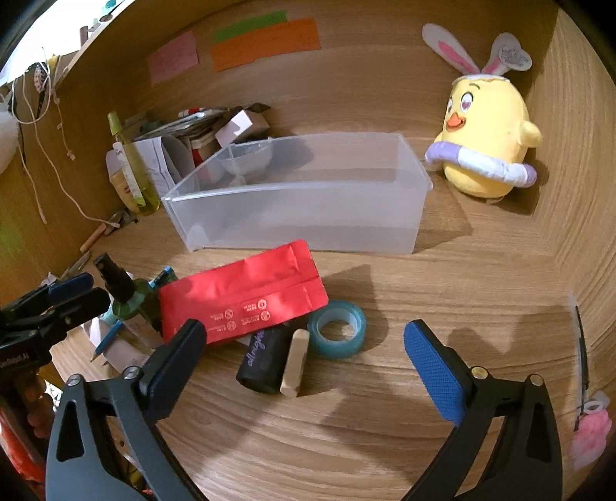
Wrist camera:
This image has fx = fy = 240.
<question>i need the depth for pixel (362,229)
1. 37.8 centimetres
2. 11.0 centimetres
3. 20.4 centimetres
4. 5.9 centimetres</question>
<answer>3.</answer>
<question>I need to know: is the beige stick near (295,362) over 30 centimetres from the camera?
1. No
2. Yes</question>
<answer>1.</answer>
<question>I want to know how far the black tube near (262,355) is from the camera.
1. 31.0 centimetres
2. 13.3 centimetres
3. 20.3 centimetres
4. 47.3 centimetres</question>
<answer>2.</answer>
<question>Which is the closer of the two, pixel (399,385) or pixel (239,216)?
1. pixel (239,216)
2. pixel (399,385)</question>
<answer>2.</answer>
